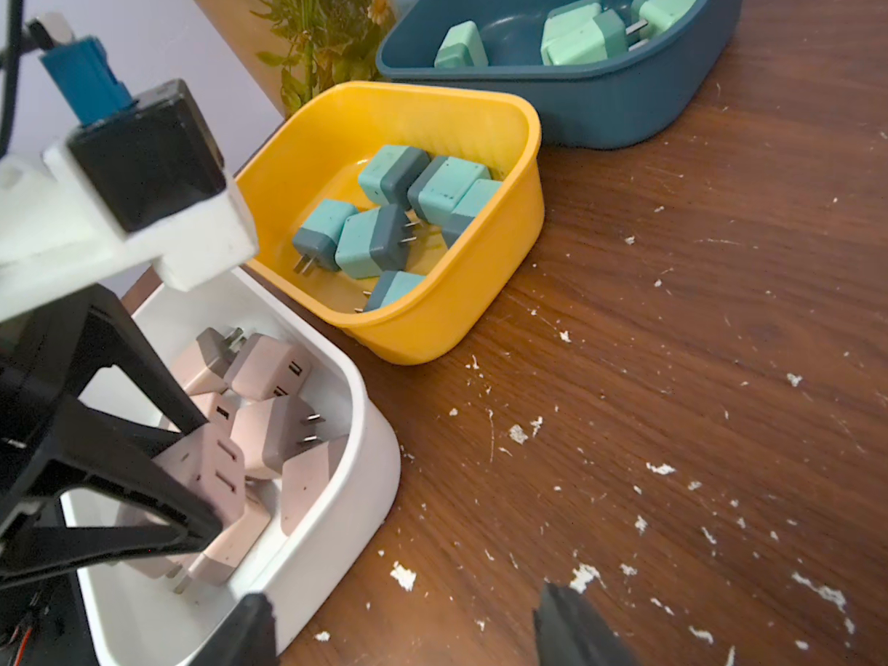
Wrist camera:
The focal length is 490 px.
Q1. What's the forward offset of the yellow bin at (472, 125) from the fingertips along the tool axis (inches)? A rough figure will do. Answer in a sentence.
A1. The approach depth from the fingertips to the yellow bin at (472, 125) is about 11 in.

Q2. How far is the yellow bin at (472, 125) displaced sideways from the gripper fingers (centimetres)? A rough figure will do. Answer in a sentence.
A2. Seen from the wrist camera, the yellow bin at (472, 125) is offset from the fingertips by 5 cm to the right.

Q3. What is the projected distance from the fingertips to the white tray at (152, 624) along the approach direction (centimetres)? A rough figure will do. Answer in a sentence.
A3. The forward distance from the fingertips along the approach axis to the white tray at (152, 624) is 10 cm.

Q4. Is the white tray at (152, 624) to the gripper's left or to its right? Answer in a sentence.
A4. Measured against the claw, the white tray at (152, 624) lies left.

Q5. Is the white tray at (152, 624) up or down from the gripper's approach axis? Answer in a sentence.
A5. For pointing at the white tray at (152, 624), the required vertical shift in the gripper's own frame is down.

